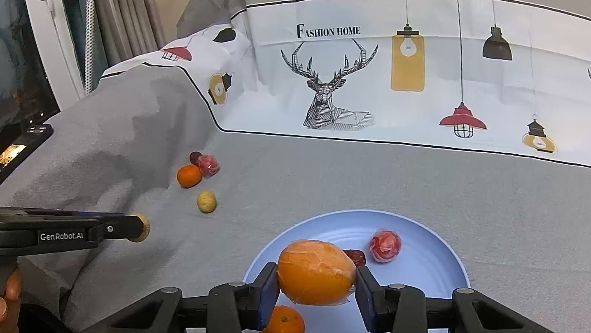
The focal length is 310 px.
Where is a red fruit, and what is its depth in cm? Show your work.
Pixel: (385, 244)
Edges: (373, 257), (396, 233)
Size in pixels = √((396 - 373)² + (257 - 233)²) = 33 px
Real size ≈ 3.1 cm
Distance = focal length × real size / size in pixels = 310 × 3.1 / 33 = 29.1 cm
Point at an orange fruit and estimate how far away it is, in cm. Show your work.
Pixel: (314, 272)
Edges: (313, 304), (319, 241)
Size in pixels = √((319 - 313)² + (304 - 241)²) = 63 px
Real size ≈ 2.8 cm
Distance = focal length × real size / size in pixels = 310 × 2.8 / 63 = 13.8 cm
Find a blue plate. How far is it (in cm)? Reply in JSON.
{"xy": [426, 264], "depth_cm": 27.8}
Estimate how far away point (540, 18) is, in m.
0.38
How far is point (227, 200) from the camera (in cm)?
40.1
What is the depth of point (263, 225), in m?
0.36
